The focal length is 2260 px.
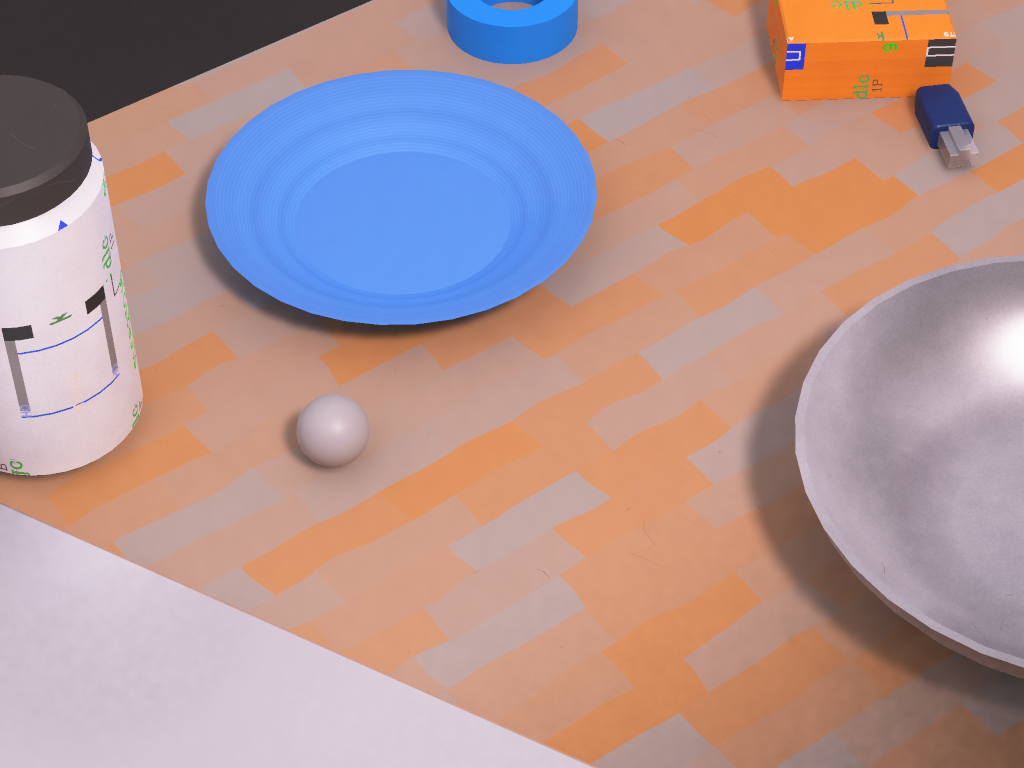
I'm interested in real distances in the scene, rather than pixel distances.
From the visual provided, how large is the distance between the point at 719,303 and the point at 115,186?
242 mm

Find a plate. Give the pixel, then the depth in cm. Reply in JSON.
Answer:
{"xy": [401, 197], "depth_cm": 87.5}

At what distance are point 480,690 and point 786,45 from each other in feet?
1.059

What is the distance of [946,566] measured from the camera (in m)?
0.742

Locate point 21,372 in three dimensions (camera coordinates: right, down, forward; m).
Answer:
(-0.160, -0.004, 0.736)

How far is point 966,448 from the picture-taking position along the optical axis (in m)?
0.779

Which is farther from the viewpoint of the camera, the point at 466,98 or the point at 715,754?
the point at 466,98

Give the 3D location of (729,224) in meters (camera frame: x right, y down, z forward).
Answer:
(0.084, -0.061, 0.869)

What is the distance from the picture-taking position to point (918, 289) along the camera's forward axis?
2.572 feet

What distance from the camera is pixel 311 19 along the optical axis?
7.178 feet

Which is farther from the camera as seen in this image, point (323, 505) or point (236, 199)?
point (236, 199)

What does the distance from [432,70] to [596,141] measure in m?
0.081

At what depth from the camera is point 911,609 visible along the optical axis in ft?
2.236

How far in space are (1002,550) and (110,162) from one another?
1.253 ft

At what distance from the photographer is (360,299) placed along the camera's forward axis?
826 millimetres

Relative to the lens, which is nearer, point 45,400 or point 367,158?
point 45,400

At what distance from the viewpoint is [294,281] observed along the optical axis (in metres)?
0.828

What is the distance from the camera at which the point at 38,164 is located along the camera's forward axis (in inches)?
27.37

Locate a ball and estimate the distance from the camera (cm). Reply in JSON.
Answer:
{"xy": [333, 430], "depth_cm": 76.3}
